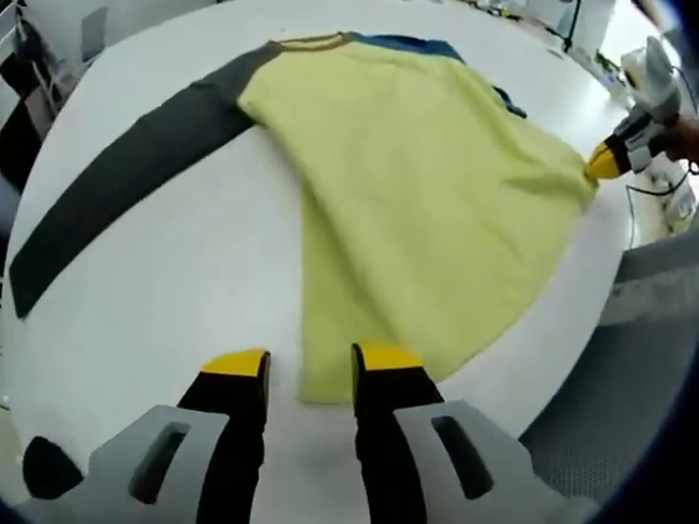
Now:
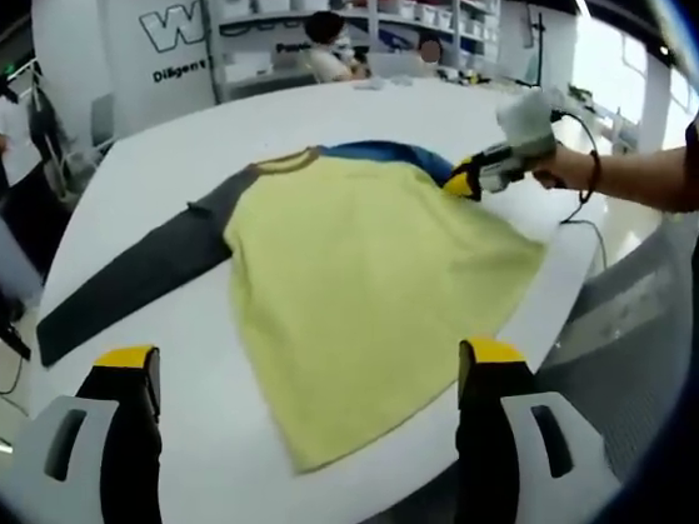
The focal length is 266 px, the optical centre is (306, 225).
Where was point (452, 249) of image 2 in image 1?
[511, 159]
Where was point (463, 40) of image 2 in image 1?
out of view
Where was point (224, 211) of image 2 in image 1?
[237, 86]
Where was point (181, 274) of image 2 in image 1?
[181, 159]
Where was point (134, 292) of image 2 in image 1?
[118, 189]
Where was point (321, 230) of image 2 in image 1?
[365, 110]
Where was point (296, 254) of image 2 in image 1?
[337, 133]
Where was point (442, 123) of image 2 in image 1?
[476, 39]
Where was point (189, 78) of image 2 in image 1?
out of view
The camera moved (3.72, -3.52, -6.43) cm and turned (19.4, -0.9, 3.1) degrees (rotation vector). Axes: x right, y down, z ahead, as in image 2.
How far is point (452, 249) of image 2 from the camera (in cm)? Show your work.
In image 1: (511, 159)
Lens distortion: too large to triangulate
Depth by eye ≈ 27.6 cm
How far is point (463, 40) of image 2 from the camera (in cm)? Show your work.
In image 1: out of view, so can't triangulate
Depth by eye ≈ 290.4 cm
